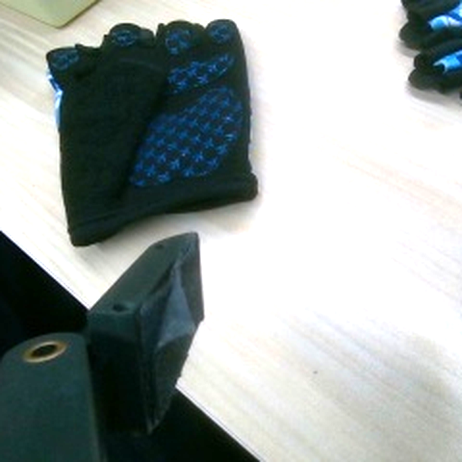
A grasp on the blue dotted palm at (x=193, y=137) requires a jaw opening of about 5 centimetres.
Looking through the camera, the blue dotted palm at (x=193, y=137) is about 17 centimetres away.
